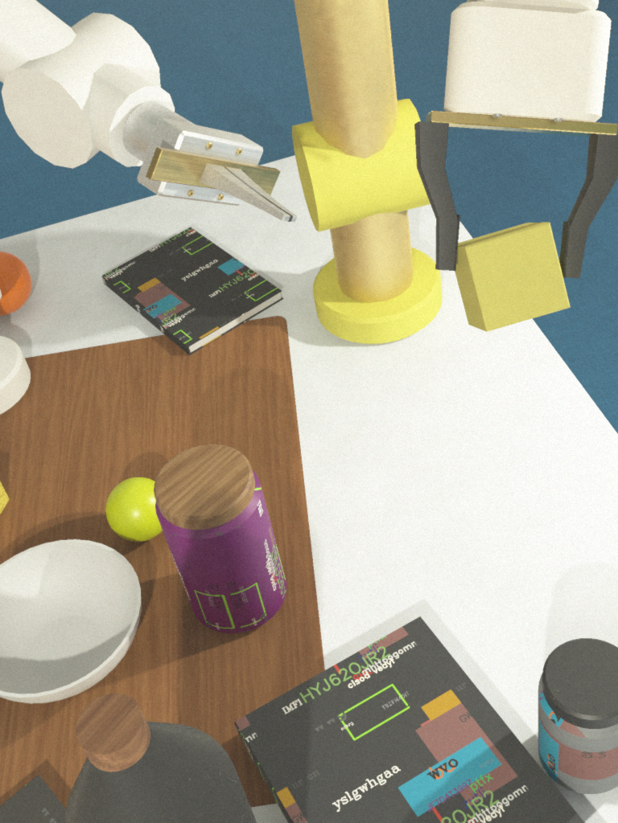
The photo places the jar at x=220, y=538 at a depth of 31.1 in.
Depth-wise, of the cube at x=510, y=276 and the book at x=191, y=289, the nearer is the cube.
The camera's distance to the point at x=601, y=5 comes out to 135.0 in.
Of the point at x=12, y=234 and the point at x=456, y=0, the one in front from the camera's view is the point at x=12, y=234.
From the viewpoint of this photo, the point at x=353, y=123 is 37.8 in away.
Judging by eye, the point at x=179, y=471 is 32.0 in from the camera.
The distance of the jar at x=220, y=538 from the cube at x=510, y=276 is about 12.3 in.
